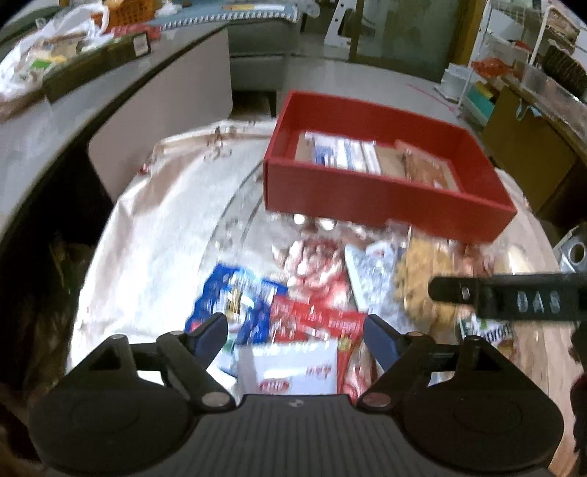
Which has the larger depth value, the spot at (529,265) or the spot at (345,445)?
The spot at (529,265)

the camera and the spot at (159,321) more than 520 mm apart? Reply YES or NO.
NO

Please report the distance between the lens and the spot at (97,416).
~42 mm

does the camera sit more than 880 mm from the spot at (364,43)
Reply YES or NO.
YES

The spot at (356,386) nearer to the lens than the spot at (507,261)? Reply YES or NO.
YES

